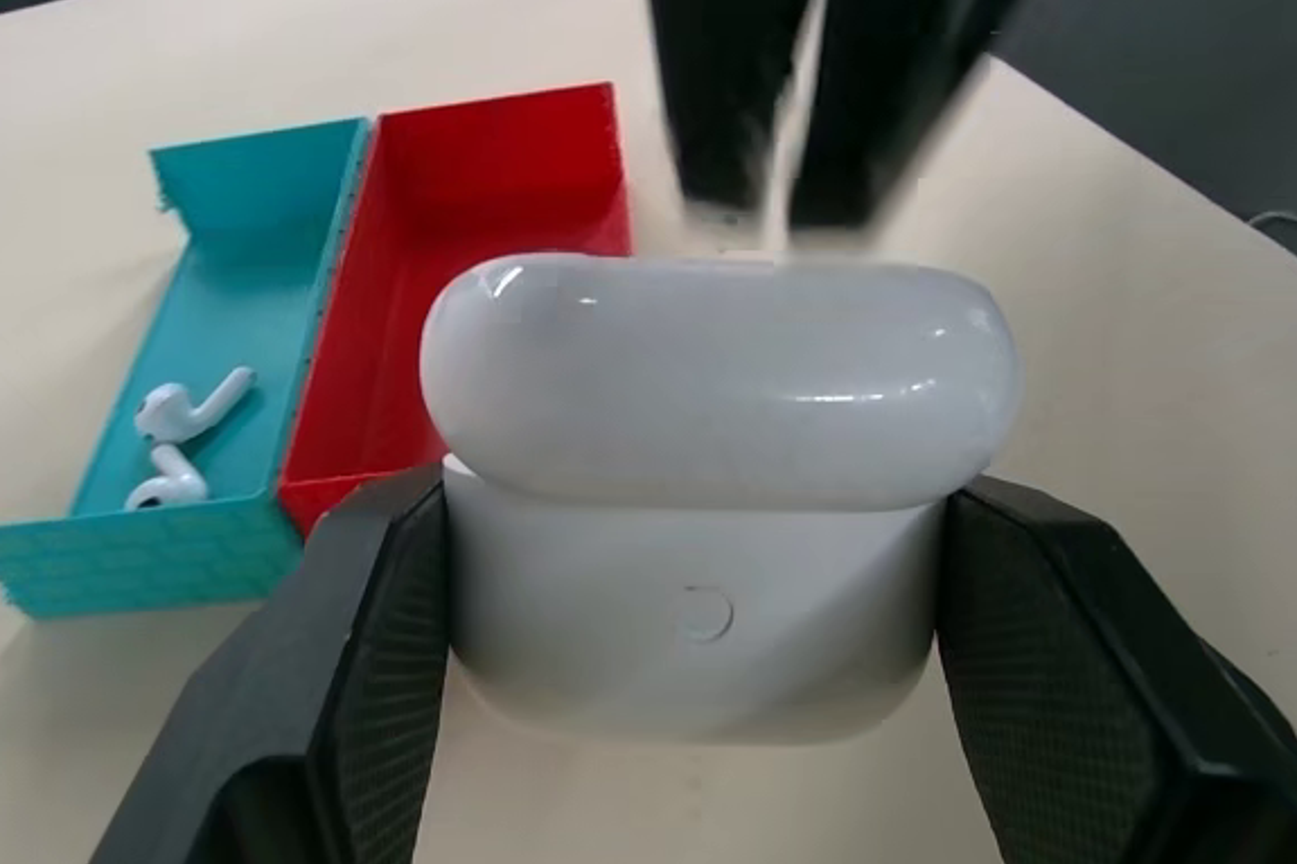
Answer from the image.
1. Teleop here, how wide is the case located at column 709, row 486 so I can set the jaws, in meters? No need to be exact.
0.05 m
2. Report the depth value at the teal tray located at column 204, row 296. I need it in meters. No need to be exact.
0.35 m
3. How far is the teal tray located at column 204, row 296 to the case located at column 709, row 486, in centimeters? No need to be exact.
33 cm
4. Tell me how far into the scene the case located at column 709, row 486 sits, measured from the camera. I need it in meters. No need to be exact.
0.08 m
